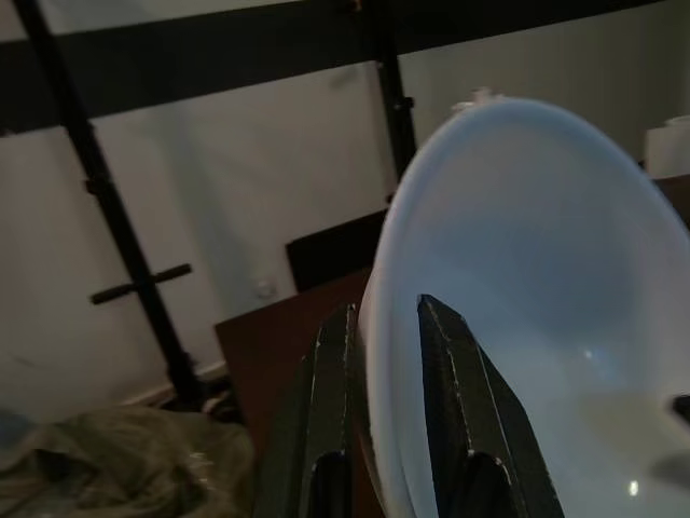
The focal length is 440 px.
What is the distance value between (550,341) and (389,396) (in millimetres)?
104

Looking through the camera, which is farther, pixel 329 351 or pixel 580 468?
pixel 580 468

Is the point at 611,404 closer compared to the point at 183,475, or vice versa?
the point at 611,404

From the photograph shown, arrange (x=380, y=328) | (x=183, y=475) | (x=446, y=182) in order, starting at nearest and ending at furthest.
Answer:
(x=380, y=328), (x=446, y=182), (x=183, y=475)

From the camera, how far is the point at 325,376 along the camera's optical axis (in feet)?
0.26

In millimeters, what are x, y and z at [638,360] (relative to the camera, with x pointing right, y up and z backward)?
(102, -37, -155)

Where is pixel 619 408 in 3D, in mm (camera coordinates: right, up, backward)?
(93, -52, -152)

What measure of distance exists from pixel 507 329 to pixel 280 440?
0.354 feet

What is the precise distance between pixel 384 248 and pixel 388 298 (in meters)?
0.01

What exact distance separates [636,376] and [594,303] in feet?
0.09

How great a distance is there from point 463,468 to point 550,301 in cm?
11.0

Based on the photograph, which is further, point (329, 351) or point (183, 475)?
point (183, 475)

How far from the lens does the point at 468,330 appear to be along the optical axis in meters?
0.09

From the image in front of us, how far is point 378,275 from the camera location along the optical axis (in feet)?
0.29

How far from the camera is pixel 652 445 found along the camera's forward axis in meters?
0.14

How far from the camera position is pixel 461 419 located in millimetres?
72

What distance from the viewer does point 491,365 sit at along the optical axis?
3.19 inches

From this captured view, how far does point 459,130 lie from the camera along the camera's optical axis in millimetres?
115

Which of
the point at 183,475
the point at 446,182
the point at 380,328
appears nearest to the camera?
the point at 380,328

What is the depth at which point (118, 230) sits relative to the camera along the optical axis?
101.9cm

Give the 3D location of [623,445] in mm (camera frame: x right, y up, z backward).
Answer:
(90, -62, -145)

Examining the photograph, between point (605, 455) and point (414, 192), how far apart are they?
11.4 centimetres

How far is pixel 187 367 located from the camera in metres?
1.15
